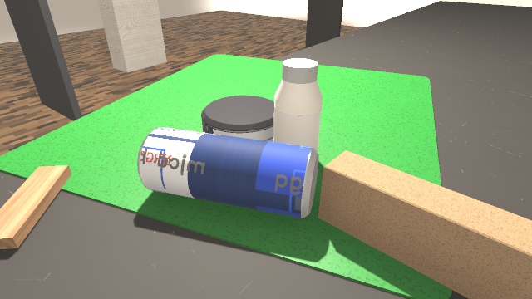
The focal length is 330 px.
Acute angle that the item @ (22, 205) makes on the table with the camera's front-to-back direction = 6 deg
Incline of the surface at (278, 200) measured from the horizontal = 90 deg
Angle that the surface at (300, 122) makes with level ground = 90 deg
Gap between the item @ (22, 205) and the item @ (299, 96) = 19 centimetres
